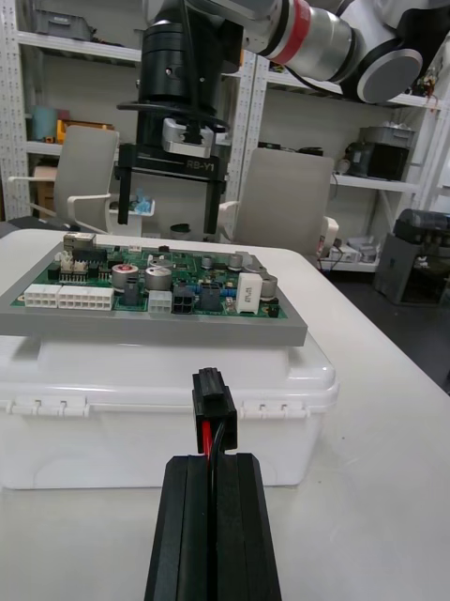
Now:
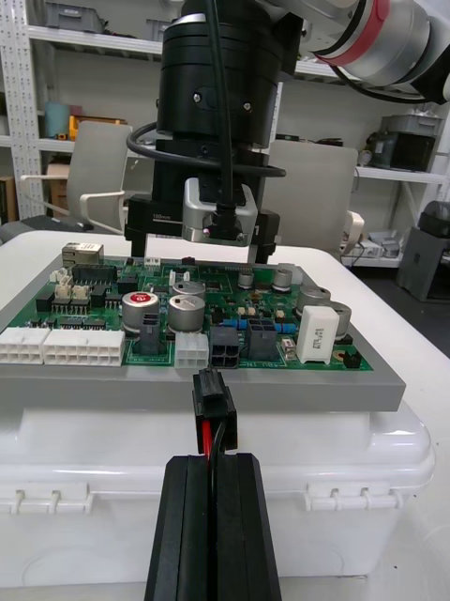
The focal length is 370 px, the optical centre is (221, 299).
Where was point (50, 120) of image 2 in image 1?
[37, 123]
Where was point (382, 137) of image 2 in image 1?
[359, 147]
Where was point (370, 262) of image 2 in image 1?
[348, 266]
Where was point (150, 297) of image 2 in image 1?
[132, 267]
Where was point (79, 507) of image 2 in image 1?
[79, 412]
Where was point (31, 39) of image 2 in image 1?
[20, 45]
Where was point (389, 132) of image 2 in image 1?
[366, 143]
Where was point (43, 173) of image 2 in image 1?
[30, 175]
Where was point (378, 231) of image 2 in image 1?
[356, 237]
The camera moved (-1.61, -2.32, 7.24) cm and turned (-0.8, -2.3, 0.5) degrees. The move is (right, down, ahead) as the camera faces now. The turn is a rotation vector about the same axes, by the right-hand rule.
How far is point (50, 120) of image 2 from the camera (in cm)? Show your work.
In image 1: (37, 123)
Lens distortion: small
With the camera's turn undone = (37, 123) rotated by (0.8, 2.3, -0.5) degrees = (53, 122)
Disparity in x = 53 - 50 = 3 px, too small to triangulate
Estimated depth ≈ 230.3 cm
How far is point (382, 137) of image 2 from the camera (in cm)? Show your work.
In image 1: (359, 147)
Lens distortion: small
With the camera's turn undone = (359, 147) rotated by (0.8, 2.3, -0.5) degrees = (376, 137)
Disparity in x = 376 - 382 = -6 px, too small to triangulate
Estimated depth ≈ 268.5 cm
